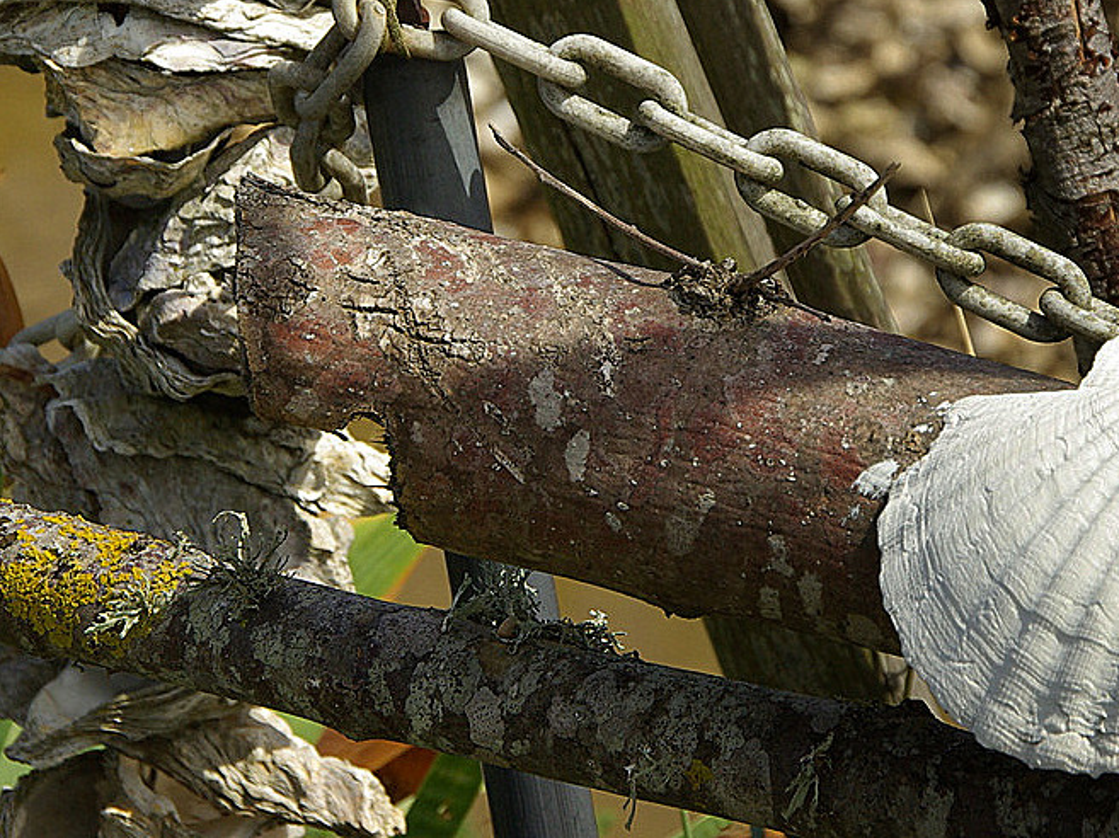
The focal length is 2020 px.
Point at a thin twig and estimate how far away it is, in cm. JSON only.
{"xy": [593, 206], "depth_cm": 52.5}
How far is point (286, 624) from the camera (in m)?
0.534
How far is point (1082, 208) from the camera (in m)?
0.615
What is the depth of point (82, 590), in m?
0.548
